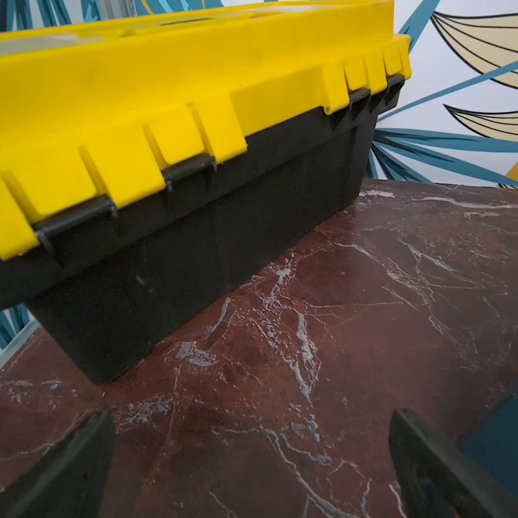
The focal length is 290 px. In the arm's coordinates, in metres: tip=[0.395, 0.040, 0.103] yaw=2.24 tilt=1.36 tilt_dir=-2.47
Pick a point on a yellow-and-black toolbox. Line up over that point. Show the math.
Yellow-and-black toolbox: pixel (105, 135)
Going straight down, the gripper lands at: (252, 502)
Offset right in the image ≈ -0.058 m
Offset up in the image ≈ 0.078 m
Image right, in the arm's axes = (cos(yaw), sin(yaw)) = (cos(2.24), sin(2.24)) = (-0.620, 0.784)
Image up, in the arm's axes = (-sin(yaw), cos(yaw)) = (-0.784, -0.620)
Move = offset right × image right + offset up × image up = -0.058 × (-0.620, 0.784) + 0.078 × (-0.784, -0.620) = (-0.025, -0.094) m
Target = tip + move = (0.395, 0.040) + (-0.025, -0.094) = (0.370, -0.054) m
Distance to move = √((-0.025)² + (-0.094)²) = 0.097 m
Already lined up (within 0.02 m)? 0.097 ≥ 0.02, so no
